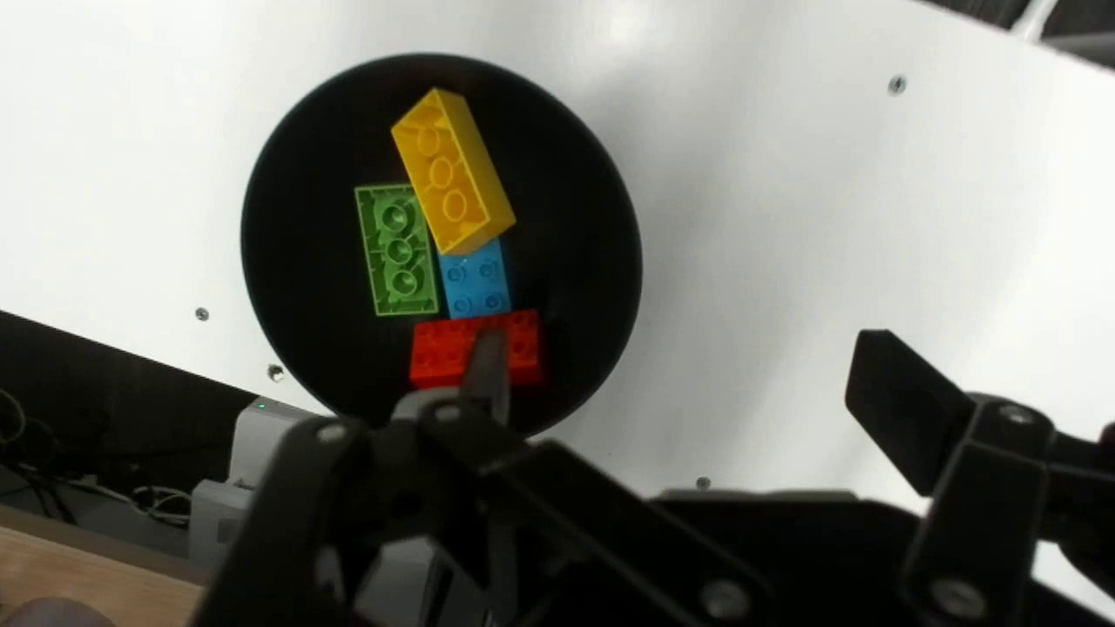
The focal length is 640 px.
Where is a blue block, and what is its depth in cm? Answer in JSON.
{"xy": [475, 284], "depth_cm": 31.1}
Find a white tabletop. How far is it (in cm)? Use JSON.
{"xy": [749, 217], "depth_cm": 31.3}
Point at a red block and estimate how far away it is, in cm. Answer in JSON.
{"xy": [438, 350], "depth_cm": 29.1}
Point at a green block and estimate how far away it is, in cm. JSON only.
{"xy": [398, 250], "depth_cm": 31.1}
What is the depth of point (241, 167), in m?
0.326
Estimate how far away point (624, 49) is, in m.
0.294
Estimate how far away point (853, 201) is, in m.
0.306
